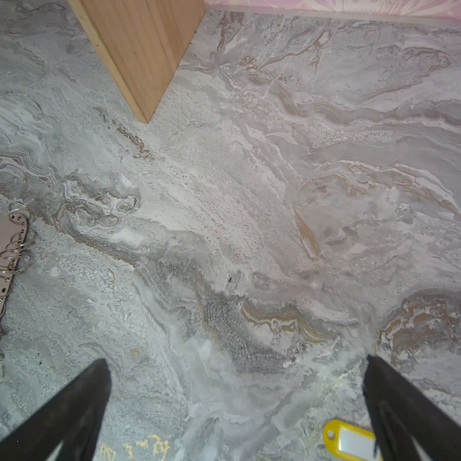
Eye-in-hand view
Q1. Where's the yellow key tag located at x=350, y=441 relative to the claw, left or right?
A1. right

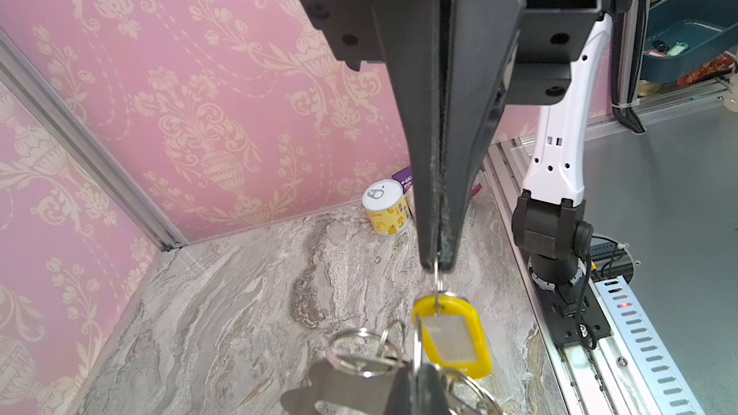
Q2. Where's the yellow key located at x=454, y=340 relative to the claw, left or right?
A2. right

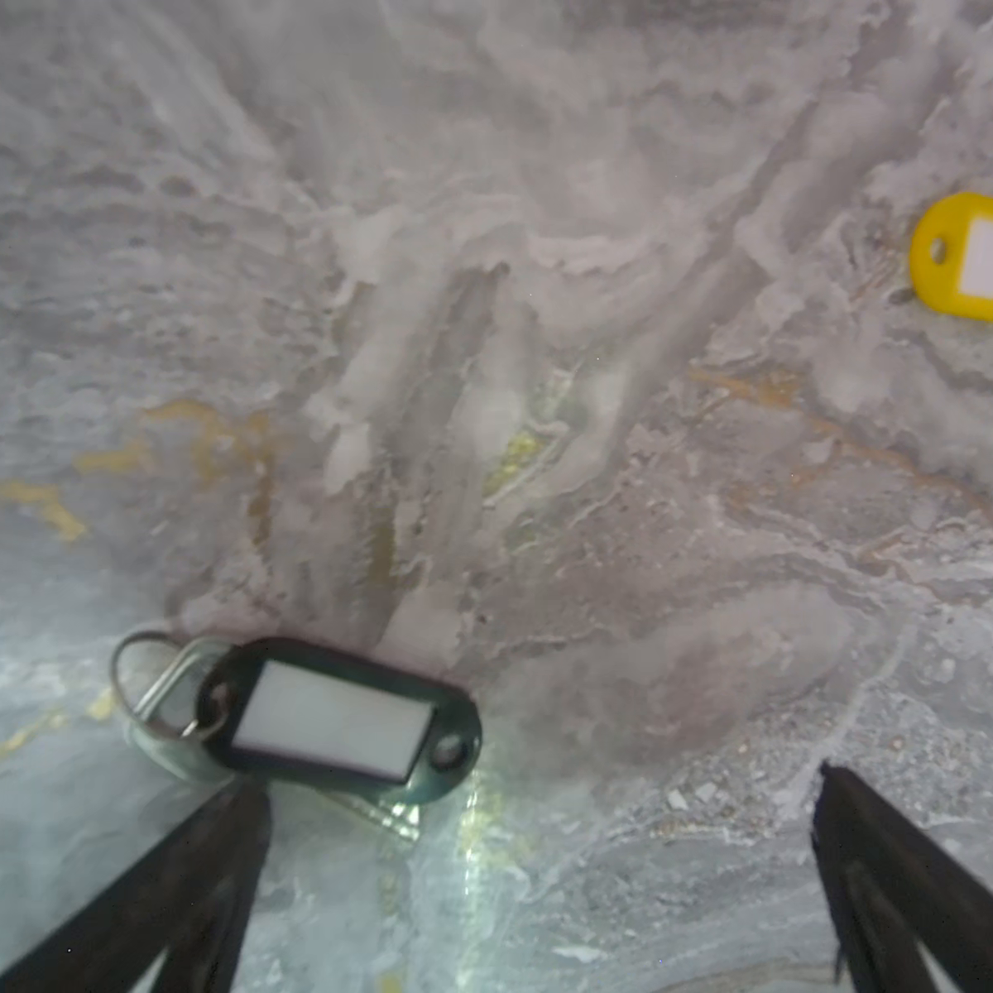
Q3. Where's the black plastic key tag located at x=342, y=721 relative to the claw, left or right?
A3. left

